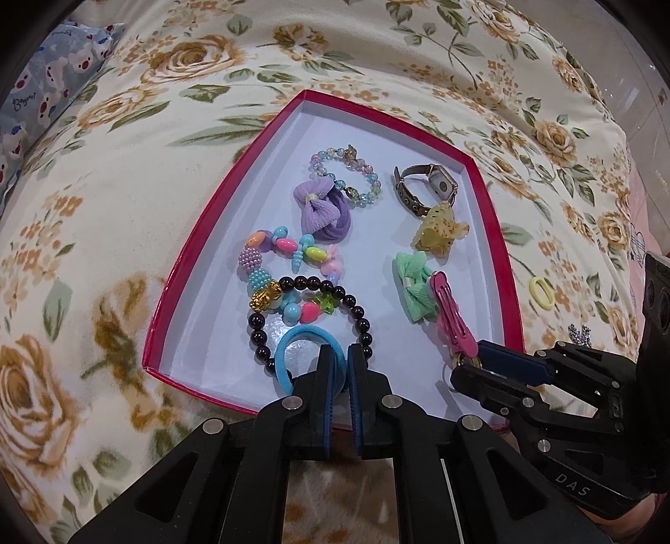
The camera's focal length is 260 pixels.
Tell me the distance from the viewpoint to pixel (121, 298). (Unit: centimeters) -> 11.6 centimeters.
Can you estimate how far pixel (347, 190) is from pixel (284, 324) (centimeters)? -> 10.8 centimeters.
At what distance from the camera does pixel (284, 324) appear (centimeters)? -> 13.1 centimeters.
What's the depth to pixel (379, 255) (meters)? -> 0.173 meters.
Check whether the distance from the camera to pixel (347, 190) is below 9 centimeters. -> No.
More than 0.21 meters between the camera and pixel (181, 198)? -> No.
